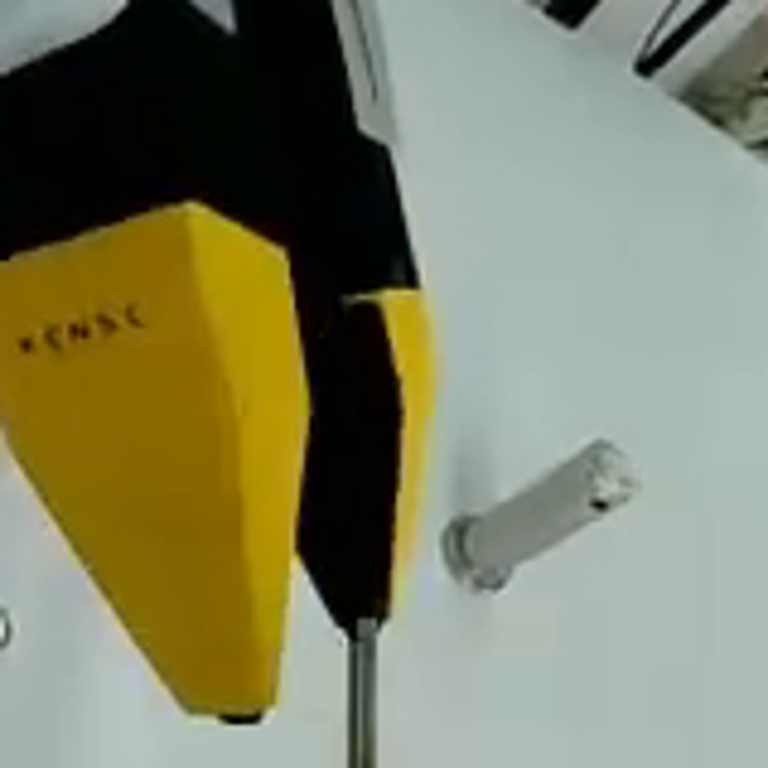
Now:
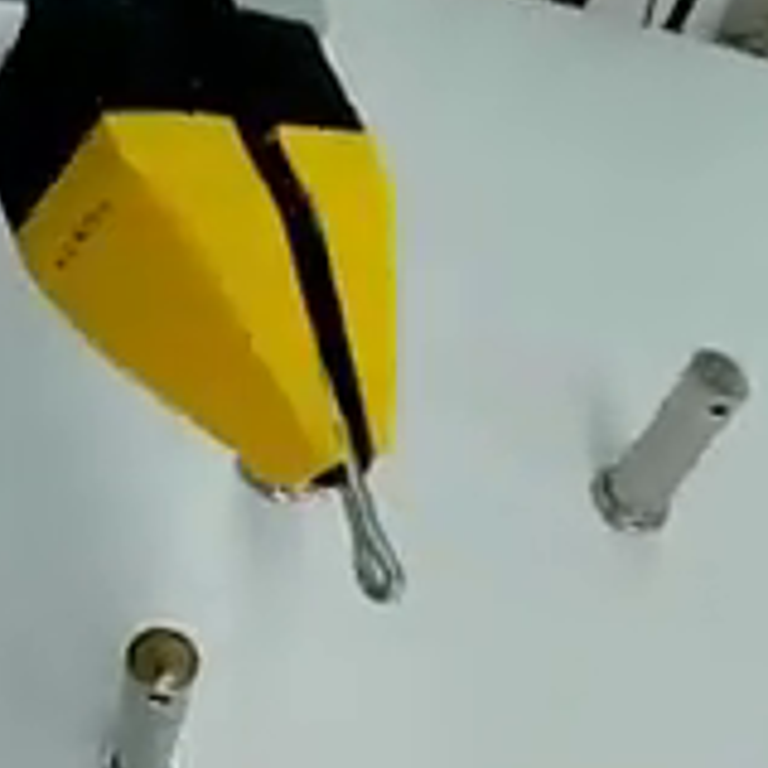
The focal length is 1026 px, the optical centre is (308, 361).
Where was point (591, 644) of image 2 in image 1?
[402, 690]
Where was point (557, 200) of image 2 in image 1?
[497, 223]
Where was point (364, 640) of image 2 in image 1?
hidden
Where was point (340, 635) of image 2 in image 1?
hidden
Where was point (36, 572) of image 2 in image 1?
out of view
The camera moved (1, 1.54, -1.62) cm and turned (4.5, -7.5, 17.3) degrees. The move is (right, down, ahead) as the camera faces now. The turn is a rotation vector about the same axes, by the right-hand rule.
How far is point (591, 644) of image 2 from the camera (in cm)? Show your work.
In image 1: (402, 690)
Lens distortion: too large to triangulate
Depth ~ 28.1 cm
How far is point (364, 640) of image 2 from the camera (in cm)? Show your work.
In image 1: hidden, so can't triangulate
Depth ~ 26.7 cm
